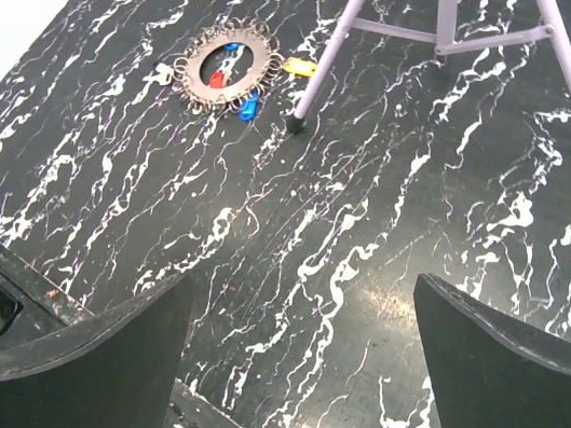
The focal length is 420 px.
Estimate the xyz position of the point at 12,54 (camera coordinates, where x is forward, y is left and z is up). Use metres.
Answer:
(0.785, 0.488, 0.286)

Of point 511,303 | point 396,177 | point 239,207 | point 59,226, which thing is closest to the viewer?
point 511,303

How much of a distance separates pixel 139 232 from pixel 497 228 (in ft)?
1.44

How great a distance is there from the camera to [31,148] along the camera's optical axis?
2.240 feet

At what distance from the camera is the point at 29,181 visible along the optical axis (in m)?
0.66

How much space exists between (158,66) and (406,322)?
531 millimetres

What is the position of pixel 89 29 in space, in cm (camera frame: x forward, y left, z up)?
(75.6, 34.0, 32.0)

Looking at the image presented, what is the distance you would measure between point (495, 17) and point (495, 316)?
0.58 meters

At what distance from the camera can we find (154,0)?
2.424 ft

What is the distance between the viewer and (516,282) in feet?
1.37

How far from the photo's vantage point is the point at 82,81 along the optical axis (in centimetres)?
71.0

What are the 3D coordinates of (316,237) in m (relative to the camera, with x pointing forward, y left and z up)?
(0.497, -0.037, -0.028)

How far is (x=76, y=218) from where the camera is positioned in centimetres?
60.6

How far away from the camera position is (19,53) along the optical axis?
0.78m

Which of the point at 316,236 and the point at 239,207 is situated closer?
the point at 316,236

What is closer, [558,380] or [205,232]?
[558,380]

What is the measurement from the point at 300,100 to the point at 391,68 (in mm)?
138

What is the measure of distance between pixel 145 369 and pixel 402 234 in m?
0.40

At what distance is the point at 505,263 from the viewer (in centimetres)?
42.9

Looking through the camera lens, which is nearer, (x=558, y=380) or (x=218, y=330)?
(x=558, y=380)

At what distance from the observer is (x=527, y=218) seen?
440 mm

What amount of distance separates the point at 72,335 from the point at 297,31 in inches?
24.19

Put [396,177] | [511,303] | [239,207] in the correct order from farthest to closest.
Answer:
1. [239,207]
2. [396,177]
3. [511,303]
